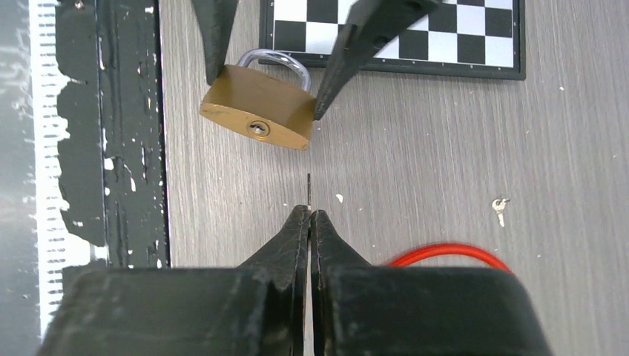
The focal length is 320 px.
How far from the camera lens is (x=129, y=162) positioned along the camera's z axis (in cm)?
34.7

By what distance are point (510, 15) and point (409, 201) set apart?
0.256m

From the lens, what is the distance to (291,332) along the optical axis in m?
0.062

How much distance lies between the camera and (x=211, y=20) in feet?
0.544

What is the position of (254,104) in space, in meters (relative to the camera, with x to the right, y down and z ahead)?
(-0.036, -0.044, 0.190)

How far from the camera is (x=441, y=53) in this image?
37.1 cm

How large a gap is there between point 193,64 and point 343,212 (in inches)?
9.38

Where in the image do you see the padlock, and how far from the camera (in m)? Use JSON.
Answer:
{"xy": [256, 107], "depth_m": 0.188}

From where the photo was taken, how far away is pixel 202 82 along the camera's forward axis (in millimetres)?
360

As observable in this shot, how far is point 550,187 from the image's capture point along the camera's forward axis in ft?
1.313

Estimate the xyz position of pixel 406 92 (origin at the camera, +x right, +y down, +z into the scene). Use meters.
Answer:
(0.108, -0.104, 0.385)

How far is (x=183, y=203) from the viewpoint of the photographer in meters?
0.351

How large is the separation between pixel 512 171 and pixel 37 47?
56.1 cm

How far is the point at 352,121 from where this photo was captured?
0.376m

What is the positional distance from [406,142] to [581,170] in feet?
0.776

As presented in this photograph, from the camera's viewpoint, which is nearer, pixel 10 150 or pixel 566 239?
pixel 10 150

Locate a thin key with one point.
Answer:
[308,189]
